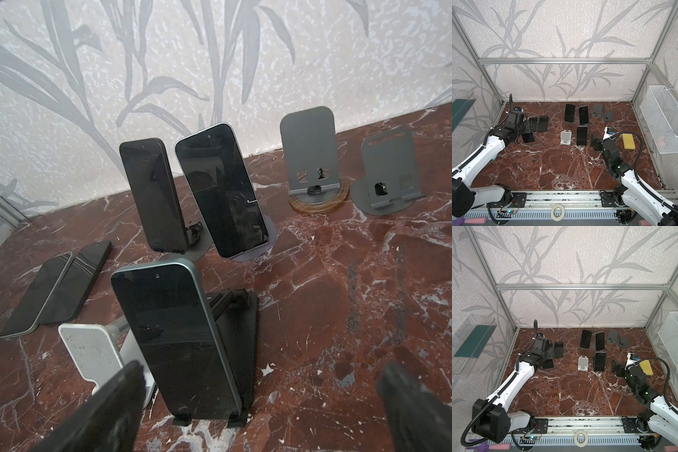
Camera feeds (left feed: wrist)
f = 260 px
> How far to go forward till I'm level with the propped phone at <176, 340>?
About 81 mm, forward only.
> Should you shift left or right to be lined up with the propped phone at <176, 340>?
The propped phone at <176, 340>? left.
